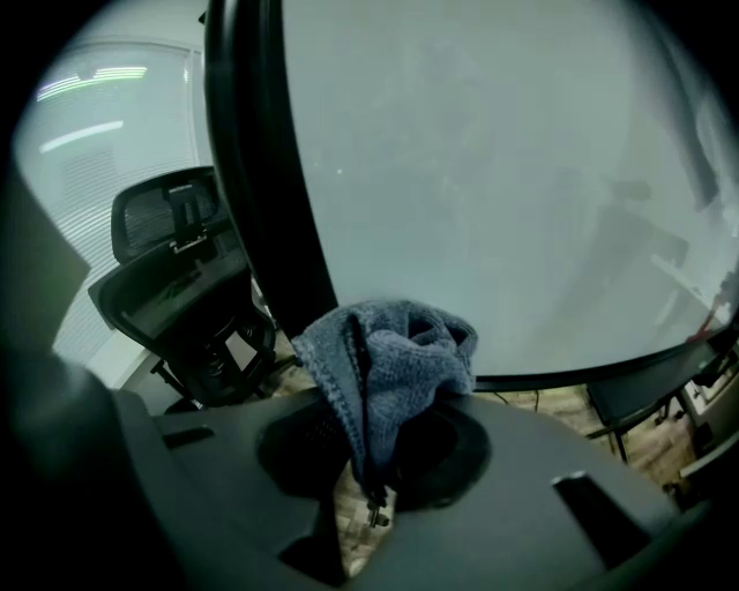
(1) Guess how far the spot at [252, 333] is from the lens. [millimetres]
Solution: Roughly 676 millimeters from the viewpoint.
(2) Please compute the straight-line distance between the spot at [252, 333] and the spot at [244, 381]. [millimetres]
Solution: 213 millimeters
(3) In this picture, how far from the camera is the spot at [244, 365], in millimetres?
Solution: The depth is 597 millimeters.
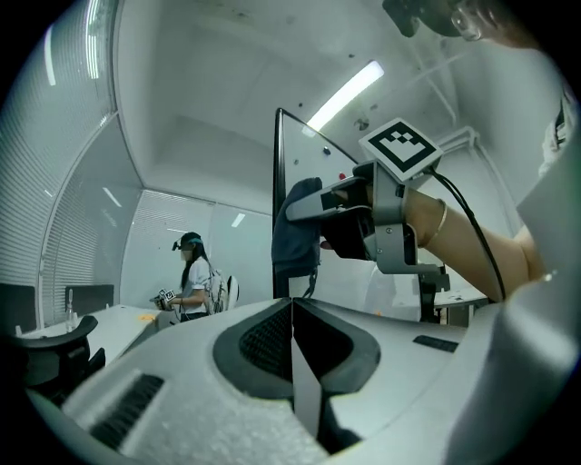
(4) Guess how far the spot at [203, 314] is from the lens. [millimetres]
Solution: Roughly 898 millimeters from the viewpoint.
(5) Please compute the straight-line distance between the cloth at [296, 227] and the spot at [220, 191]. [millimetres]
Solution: 2318 millimeters
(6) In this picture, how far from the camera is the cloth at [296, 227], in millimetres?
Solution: The depth is 172 millimeters.
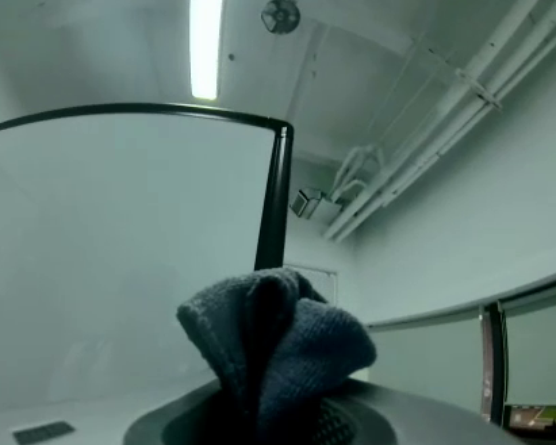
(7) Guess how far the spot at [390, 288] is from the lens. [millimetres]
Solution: Roughly 1762 millimeters from the viewpoint.
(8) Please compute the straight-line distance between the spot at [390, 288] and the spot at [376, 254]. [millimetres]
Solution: 434 millimeters
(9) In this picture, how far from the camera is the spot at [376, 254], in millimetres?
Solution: The depth is 2101 millimeters.
